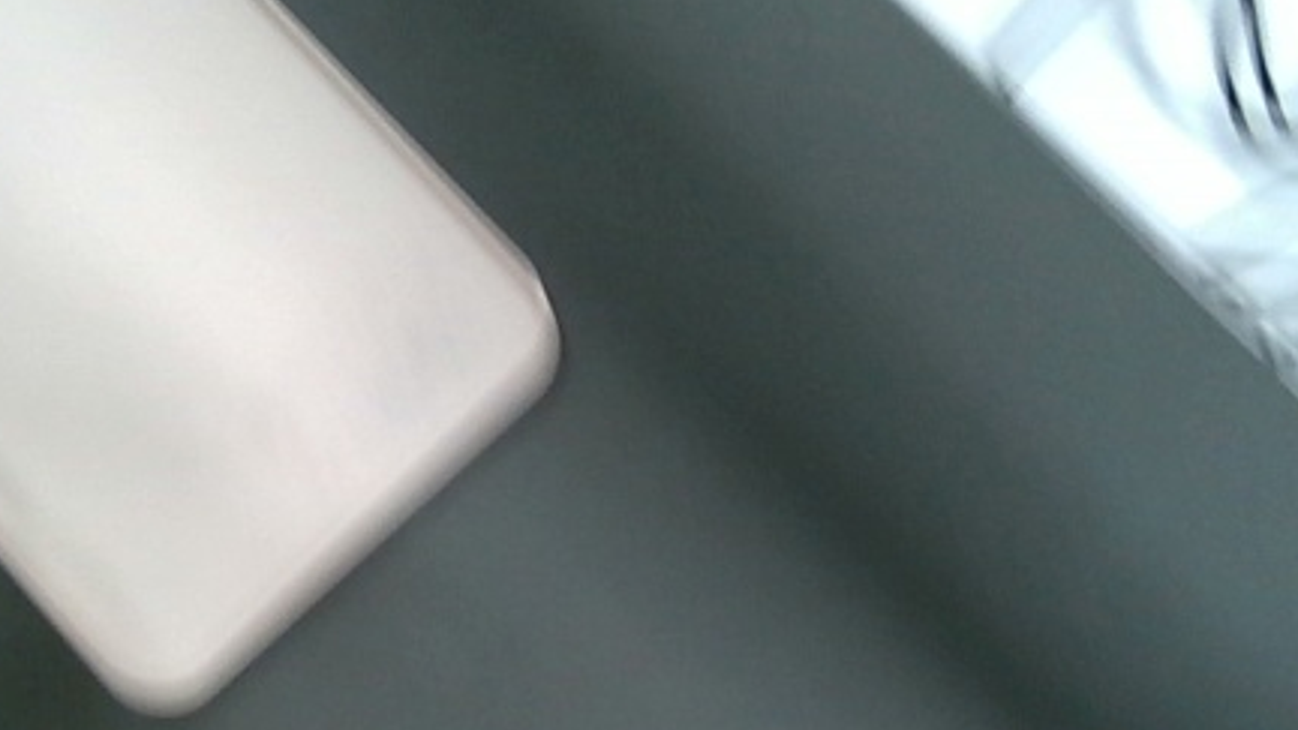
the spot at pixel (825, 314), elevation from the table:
0 millimeters
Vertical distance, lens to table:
531 millimeters
